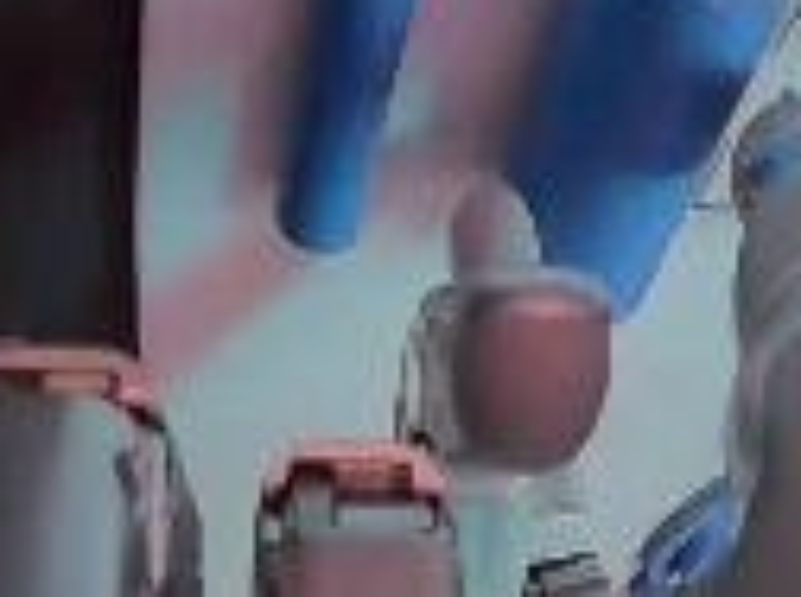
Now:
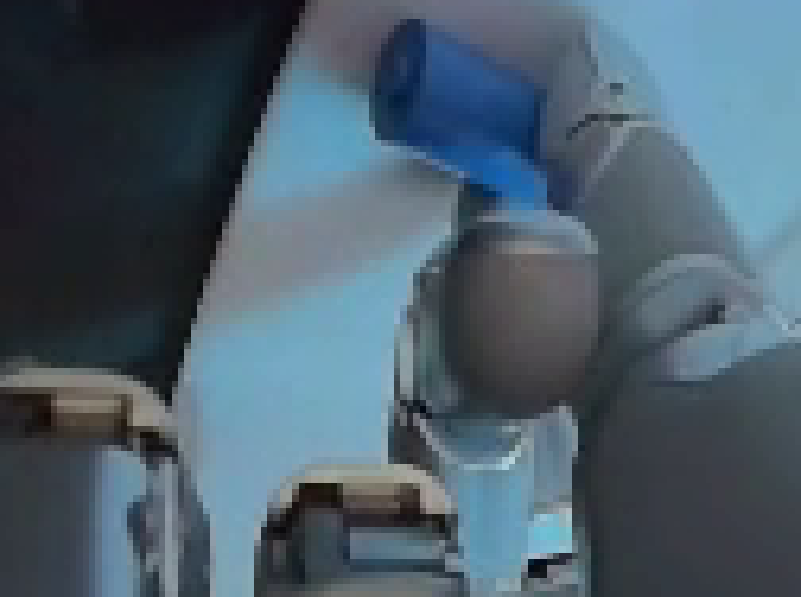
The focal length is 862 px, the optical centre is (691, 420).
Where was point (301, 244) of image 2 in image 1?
[209, 284]
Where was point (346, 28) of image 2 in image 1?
[179, 68]
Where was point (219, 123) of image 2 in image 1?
[97, 205]
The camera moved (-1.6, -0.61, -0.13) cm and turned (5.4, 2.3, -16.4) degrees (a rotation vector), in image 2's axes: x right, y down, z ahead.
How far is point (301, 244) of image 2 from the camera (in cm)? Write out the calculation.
Match in image 1: (209, 284)
Lens distortion: too large to triangulate
Depth by eye ~ 13.2 cm
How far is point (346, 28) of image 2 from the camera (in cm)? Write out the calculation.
Match in image 1: (179, 68)
Lens distortion: too large to triangulate
Depth by eye ~ 10.6 cm
